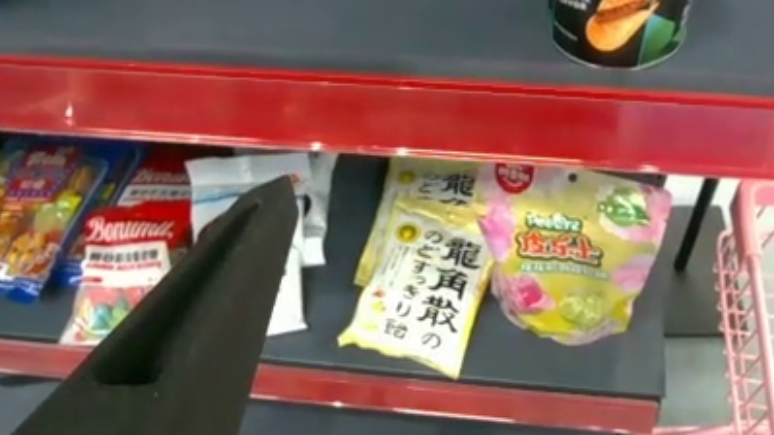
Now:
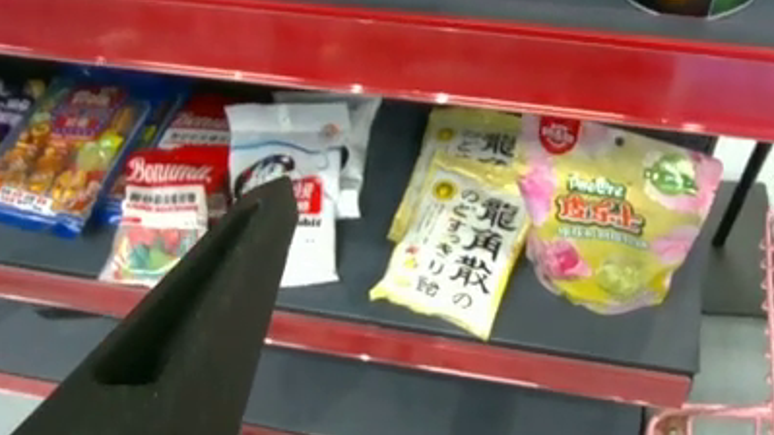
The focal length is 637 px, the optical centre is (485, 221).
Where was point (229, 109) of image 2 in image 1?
[190, 164]
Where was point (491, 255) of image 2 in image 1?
[457, 294]
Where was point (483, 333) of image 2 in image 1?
[454, 371]
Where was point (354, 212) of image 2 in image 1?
[319, 259]
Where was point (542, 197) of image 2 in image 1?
[502, 235]
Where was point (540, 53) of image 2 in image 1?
[486, 106]
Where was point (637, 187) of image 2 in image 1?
[592, 220]
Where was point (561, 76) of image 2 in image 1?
[508, 126]
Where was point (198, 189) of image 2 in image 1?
[160, 245]
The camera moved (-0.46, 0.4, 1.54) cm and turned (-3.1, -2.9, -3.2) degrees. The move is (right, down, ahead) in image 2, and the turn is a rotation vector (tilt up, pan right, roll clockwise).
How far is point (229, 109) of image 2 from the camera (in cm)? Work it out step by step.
Match in image 1: (190, 164)
Lens distortion: small
With the camera's turn undone = (190, 164) rotated by (3.1, 2.9, 3.2) degrees = (231, 115)
Shift in y = 115 - 109 = 6 px, too small to triangulate
Depth ≈ 71.8 cm
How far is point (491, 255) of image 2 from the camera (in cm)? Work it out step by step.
Match in image 1: (457, 294)
Lens distortion: small
With the camera's turn undone = (457, 294) rotated by (3.1, 2.9, 3.2) degrees = (486, 258)
Shift in x = 486 - 491 = -5 px, too small to triangulate
Depth ≈ 65.8 cm
